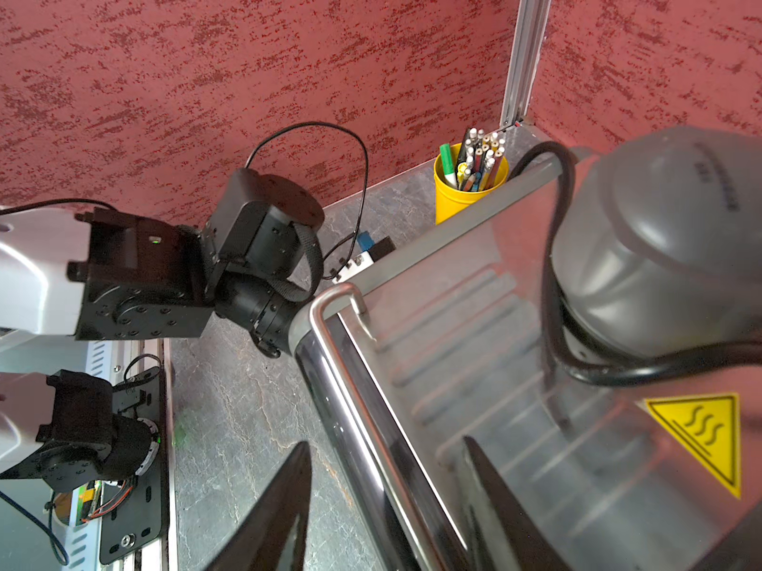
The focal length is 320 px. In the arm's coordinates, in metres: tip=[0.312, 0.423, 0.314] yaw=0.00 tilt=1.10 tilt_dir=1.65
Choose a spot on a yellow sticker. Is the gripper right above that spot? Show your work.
Yellow sticker: pixel (700, 419)
Going straight down, the gripper lands at: (392, 475)
Error right in the image ≈ 0.106 m
Error up in the image ≈ 0.014 m
Image right, in the arm's axes = (cos(yaw), sin(yaw)) = (cos(0.00), sin(0.00)) = (1.000, 0.000)
Image up, in the arm's axes = (-sin(yaw), cos(yaw)) = (0.000, 1.000)
Move = error right * image right + error up * image up = 0.106 * (1.000, 0.000) + 0.014 * (0.000, 1.000) = (0.106, 0.014) m
Target = tip + move = (0.312, 0.423) + (0.106, 0.014) = (0.418, 0.437) m
Distance to move = sqrt(0.106^2 + 0.014^2) = 0.107 m
Lined up (within 0.02 m)? 0.107 >= 0.02, so no
